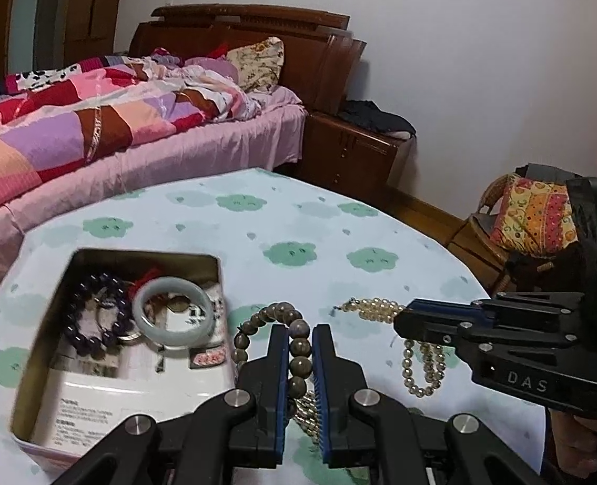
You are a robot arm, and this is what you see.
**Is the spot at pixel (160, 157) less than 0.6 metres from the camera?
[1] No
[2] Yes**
1

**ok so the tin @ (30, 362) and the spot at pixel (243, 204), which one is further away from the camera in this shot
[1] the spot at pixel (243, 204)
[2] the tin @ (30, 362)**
1

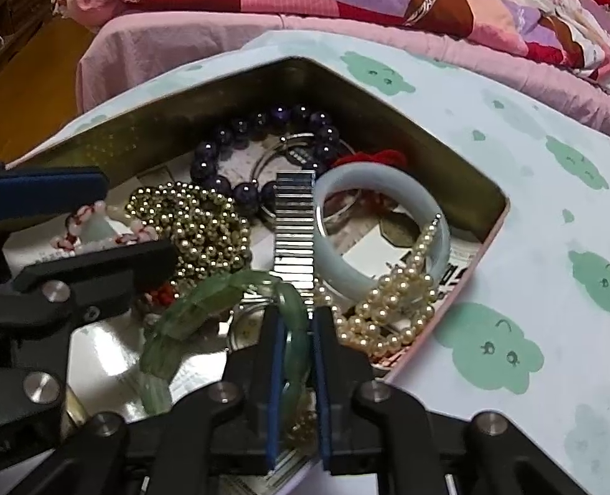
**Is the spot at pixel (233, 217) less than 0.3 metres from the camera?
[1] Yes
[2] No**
1

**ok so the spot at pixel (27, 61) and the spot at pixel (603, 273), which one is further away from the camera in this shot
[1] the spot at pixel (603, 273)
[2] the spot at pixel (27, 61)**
2

